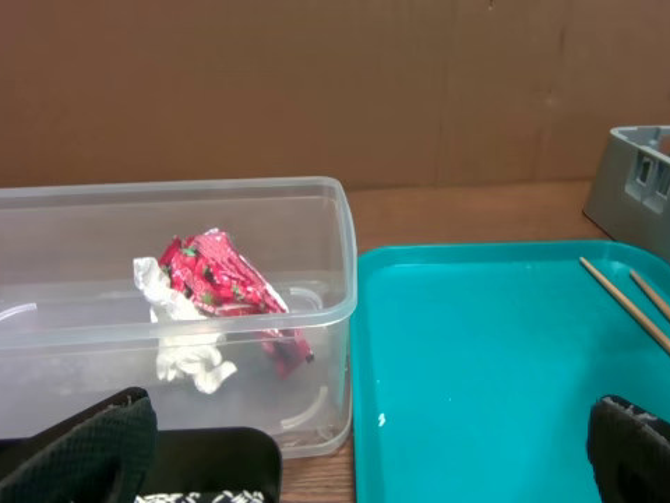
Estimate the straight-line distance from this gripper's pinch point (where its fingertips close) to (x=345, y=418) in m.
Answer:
0.195

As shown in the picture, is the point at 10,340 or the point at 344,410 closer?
the point at 10,340

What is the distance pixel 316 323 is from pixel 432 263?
242mm

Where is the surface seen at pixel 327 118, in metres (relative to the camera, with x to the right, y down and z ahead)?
(-0.008, -0.168, 0.574)

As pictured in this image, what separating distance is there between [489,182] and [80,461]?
619 mm

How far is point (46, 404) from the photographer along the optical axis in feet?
0.818

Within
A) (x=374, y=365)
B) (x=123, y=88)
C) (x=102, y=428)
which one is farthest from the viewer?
(x=123, y=88)

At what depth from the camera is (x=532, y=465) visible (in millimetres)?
251

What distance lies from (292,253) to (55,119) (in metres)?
0.383

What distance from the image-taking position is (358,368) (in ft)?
1.026

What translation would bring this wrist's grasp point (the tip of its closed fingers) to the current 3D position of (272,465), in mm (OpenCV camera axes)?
(-38, 72, 132)

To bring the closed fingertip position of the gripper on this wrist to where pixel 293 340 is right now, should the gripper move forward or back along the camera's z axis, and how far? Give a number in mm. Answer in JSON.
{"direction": "forward", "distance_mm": 135}

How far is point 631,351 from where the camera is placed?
0.323 meters

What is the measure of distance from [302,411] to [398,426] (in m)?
0.062

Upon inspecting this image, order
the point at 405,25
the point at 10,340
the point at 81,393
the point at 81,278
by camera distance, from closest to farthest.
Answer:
the point at 10,340 → the point at 81,393 → the point at 81,278 → the point at 405,25

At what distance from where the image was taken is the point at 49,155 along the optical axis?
598mm

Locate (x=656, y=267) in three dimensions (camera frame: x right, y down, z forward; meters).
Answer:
(0.301, 0.015, 0.397)

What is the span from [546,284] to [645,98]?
0.363 m

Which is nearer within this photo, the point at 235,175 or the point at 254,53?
the point at 254,53

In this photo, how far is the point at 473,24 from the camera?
52.0 cm

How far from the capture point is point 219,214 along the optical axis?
0.381m

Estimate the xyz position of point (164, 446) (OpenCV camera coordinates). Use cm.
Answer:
(-8.8, 10.1, 24.2)

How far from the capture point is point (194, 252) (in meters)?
0.335

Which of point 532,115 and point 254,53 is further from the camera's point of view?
point 532,115

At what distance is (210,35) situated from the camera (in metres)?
0.525

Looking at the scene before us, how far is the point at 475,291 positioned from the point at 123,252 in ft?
1.000

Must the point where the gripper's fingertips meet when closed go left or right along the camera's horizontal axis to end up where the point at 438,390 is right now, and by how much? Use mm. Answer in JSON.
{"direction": "right", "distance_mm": 64}
